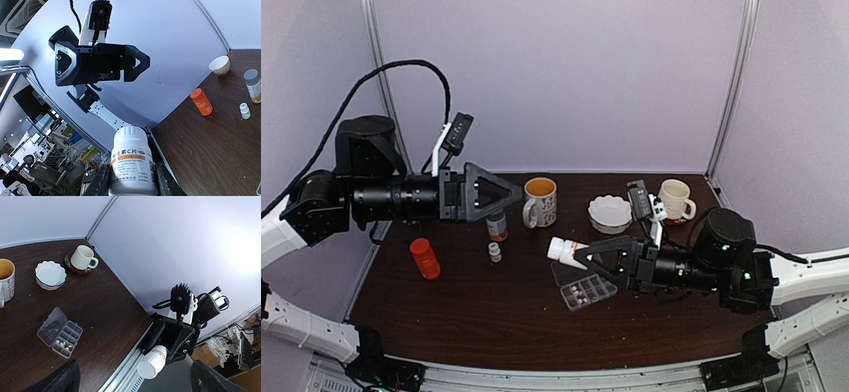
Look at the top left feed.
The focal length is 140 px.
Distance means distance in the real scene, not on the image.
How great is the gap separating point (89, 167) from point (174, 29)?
1031 mm

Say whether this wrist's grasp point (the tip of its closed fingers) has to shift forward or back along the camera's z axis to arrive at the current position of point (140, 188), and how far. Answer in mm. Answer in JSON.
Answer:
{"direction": "back", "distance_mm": 24}

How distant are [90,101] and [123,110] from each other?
0.756ft

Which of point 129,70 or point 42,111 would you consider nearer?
point 129,70

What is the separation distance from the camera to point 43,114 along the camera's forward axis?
737mm

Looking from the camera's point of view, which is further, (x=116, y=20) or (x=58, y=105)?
(x=58, y=105)

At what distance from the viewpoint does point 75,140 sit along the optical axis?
3.042 feet

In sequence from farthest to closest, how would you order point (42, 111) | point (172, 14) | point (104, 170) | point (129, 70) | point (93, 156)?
point (93, 156) → point (42, 111) → point (172, 14) → point (129, 70) → point (104, 170)

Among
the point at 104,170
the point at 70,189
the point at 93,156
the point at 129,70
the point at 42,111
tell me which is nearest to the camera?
the point at 104,170

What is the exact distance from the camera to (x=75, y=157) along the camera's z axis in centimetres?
92.9

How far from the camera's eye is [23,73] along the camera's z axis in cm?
59.9

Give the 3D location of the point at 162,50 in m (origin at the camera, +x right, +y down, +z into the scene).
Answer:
(0.158, -0.243, 0.693)

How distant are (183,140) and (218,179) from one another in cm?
22.8

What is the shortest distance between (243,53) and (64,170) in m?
2.438

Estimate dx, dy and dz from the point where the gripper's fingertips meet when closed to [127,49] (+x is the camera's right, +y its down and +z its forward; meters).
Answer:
(-0.010, -0.133, 0.130)

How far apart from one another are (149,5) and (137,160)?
765 mm

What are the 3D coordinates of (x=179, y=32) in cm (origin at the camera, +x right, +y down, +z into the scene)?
(26.3, -35.4, 68.1)

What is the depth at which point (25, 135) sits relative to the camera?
3.073 meters

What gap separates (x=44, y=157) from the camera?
2845 mm

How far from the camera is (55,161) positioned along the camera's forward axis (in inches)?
128.87

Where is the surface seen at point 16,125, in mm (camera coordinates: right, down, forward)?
(-3598, 876, 3203)

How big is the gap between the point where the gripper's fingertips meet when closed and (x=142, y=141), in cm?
2.4

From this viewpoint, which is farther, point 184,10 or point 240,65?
point 184,10

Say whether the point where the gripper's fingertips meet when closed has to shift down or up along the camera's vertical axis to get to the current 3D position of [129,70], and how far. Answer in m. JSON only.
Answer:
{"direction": "up", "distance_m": 0.099}

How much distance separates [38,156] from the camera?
8.839 feet

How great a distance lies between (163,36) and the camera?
0.676 meters

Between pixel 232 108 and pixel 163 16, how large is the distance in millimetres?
565
